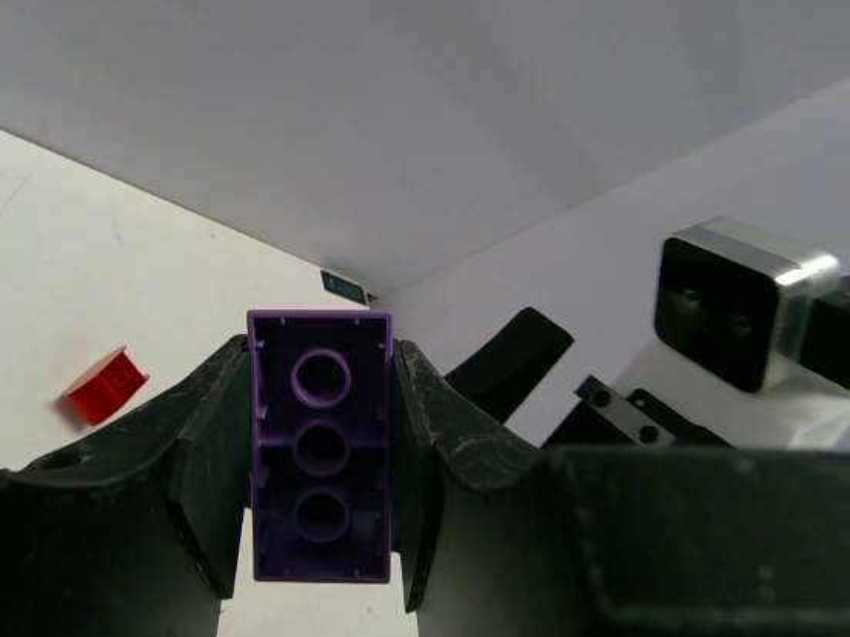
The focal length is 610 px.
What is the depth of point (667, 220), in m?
0.78
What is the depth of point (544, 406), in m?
0.81
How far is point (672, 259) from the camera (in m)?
0.19
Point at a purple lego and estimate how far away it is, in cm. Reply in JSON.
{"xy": [321, 363], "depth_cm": 13.6}
